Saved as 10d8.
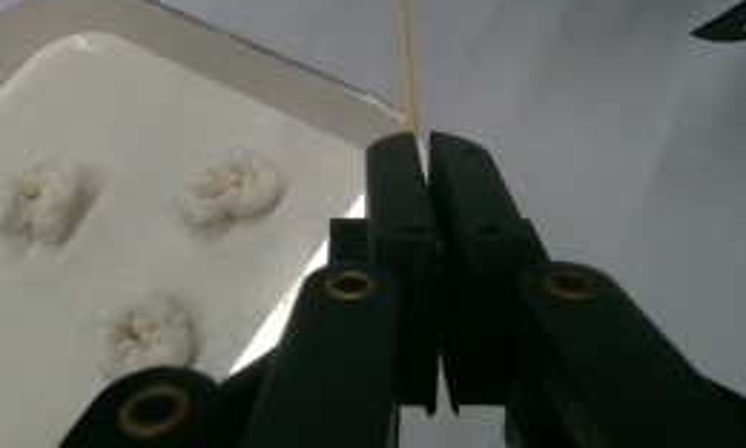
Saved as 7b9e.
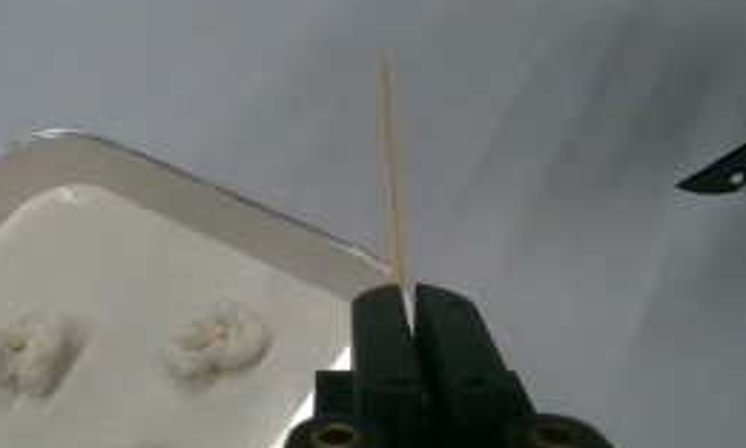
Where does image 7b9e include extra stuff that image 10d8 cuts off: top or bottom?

top

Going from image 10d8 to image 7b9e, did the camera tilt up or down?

up

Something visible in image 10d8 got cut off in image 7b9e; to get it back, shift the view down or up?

down

